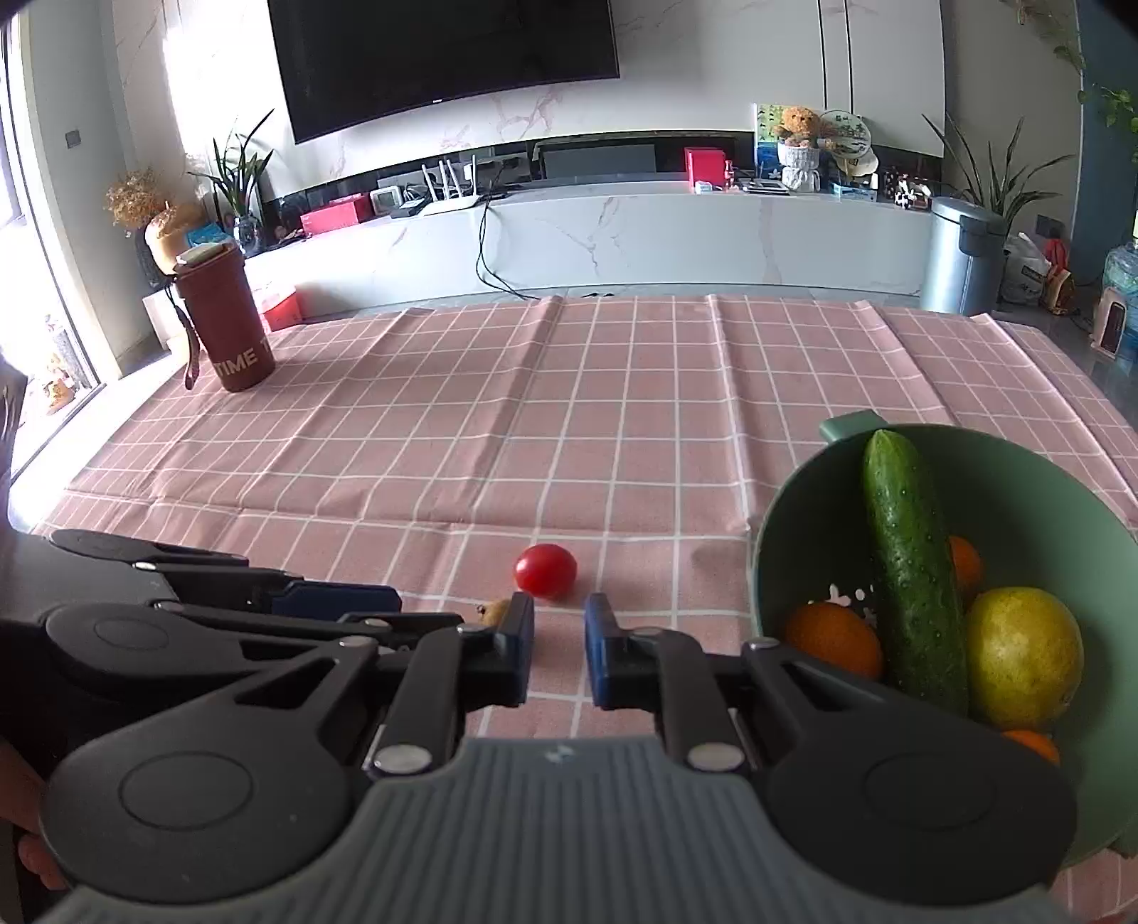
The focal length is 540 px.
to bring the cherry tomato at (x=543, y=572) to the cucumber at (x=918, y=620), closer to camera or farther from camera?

Closer

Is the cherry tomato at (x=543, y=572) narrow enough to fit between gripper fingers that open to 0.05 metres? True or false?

True

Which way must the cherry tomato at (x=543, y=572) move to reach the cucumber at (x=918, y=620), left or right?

Right

